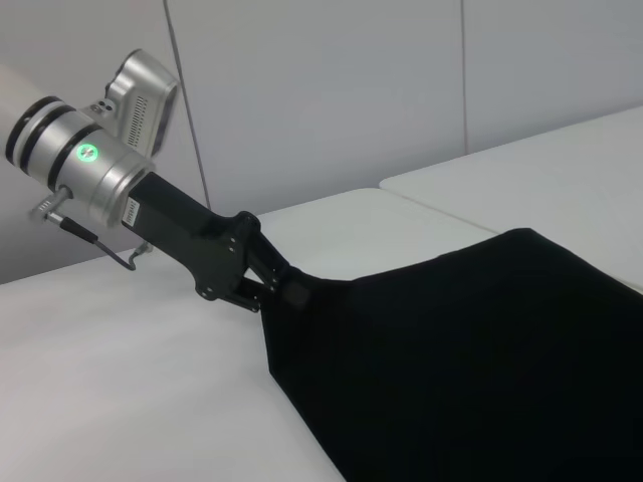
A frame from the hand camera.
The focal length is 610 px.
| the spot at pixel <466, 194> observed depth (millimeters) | 723 |
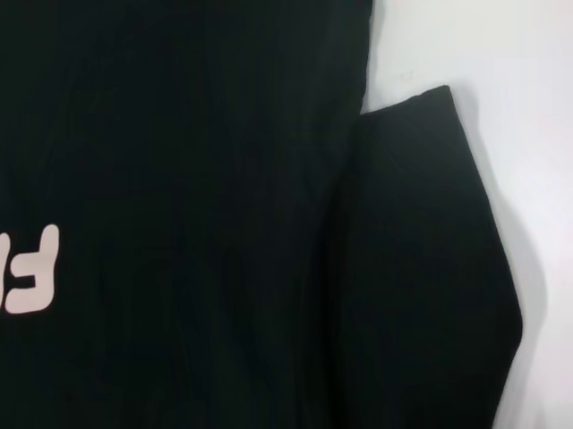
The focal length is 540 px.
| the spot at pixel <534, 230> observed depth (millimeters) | 199 |
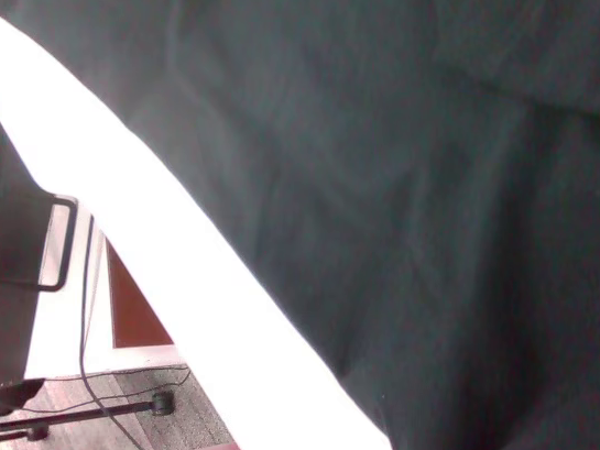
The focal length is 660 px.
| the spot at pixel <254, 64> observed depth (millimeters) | 302 |
